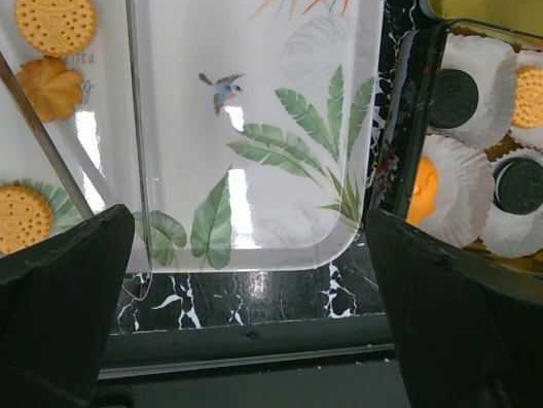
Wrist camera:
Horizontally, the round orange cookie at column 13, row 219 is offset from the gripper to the left.
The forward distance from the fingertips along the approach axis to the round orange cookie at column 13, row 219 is 60 mm.
